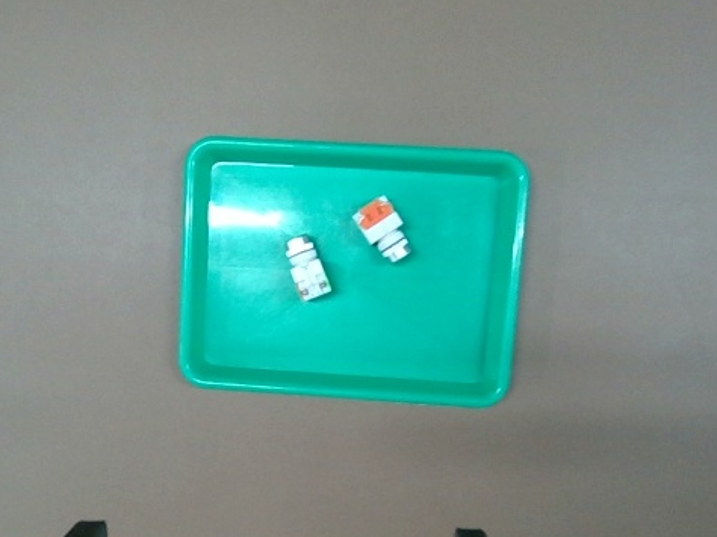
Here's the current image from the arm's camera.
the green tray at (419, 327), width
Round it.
13 inches, roughly.
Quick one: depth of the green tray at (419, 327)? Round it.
Looks like 24 inches.
